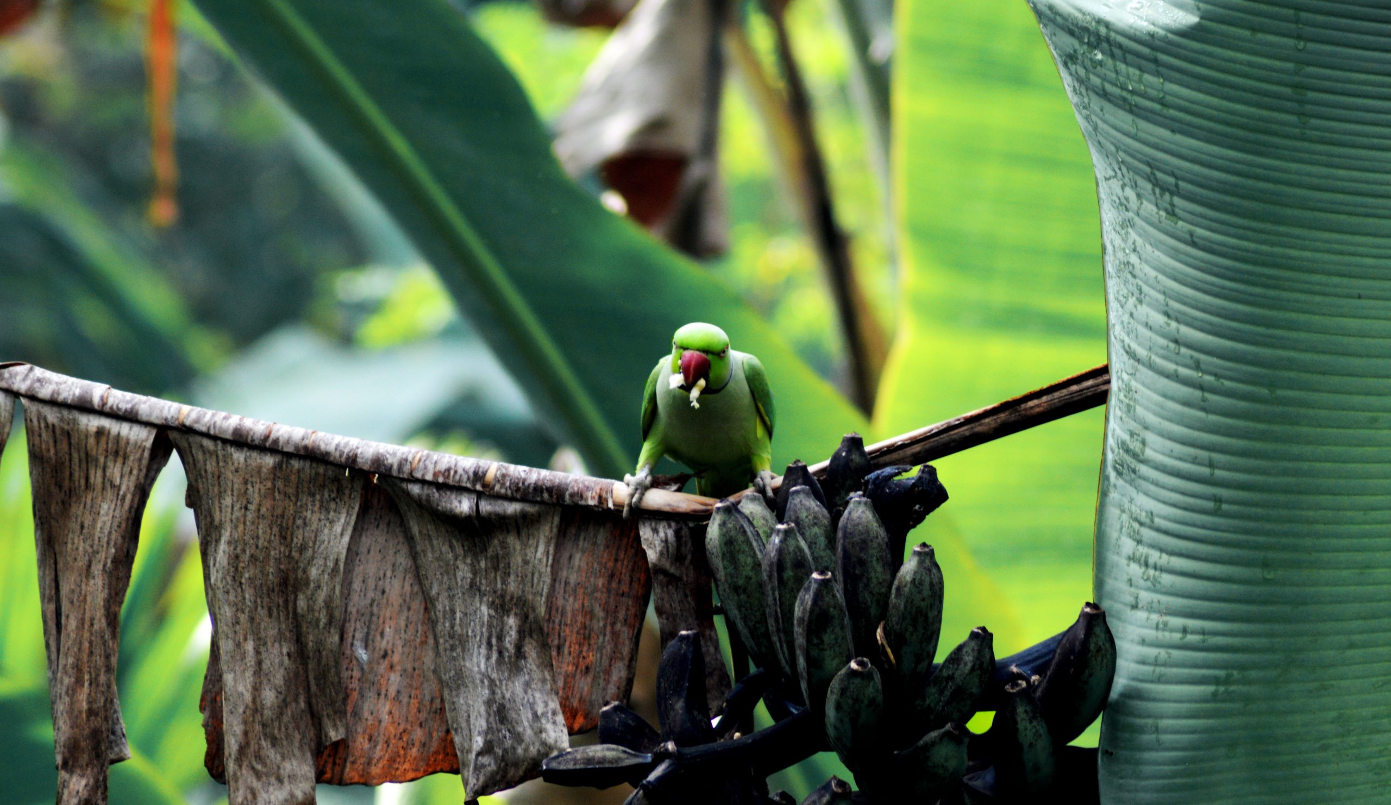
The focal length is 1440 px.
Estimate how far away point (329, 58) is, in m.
1.72
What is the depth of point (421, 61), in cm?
175.0
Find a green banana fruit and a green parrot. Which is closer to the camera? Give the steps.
Green banana fruit: pixel (740, 579), depth ≈ 119.5 cm
Green parrot: pixel (707, 416), depth ≈ 133.0 cm
Depths: 119.5 < 133.0
Closer: green banana fruit
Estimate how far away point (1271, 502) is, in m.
1.15
